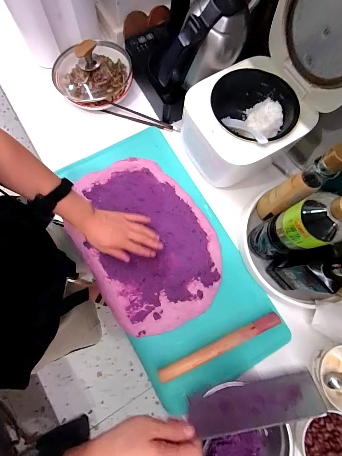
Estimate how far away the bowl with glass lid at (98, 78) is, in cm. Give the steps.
Endpoints: (51, 75), (132, 75)
Real size ≈ 20.8 cm
Apparent size = 132 − 51 = 81 px
Focal length ≈ 230 px
Depth = focal length × real size ÷ apparent size = 230 × 20.8 ÷ 81 = 59.1 cm
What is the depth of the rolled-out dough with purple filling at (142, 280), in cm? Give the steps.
Endpoints: (107, 166), (190, 320)
Real size ≈ 41.0 cm
Apparent size = √((190 − 107)² + (320 − 166)²) = 175 px
Depth = focal length × real size ÷ apparent size = 230 × 41.0 ÷ 175 = 53.9 cm
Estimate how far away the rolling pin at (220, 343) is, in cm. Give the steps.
Endpoints: (158, 378), (279, 316)
Real size ≈ 28.6 cm
Apparent size = √((279 − 158)² + (378 − 316)²) = 136 px
Depth = focal length × real size ÷ apparent size = 230 × 28.6 ÷ 136 = 48.4 cm
